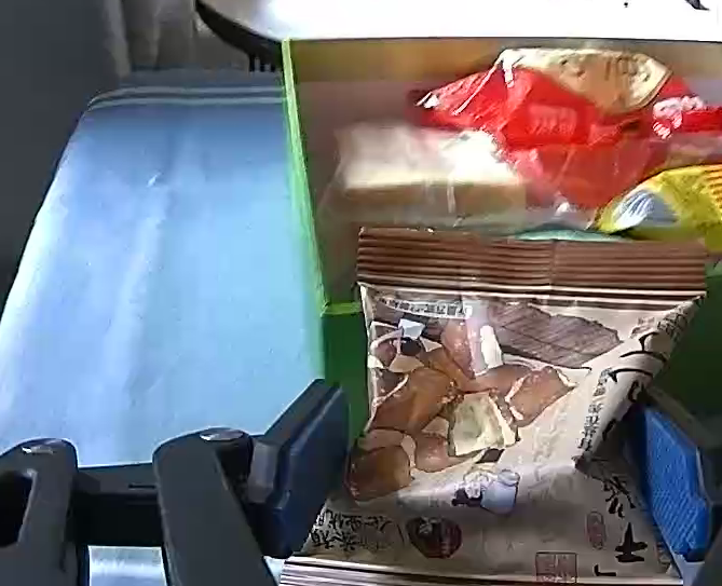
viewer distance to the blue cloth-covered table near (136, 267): 13 inches.
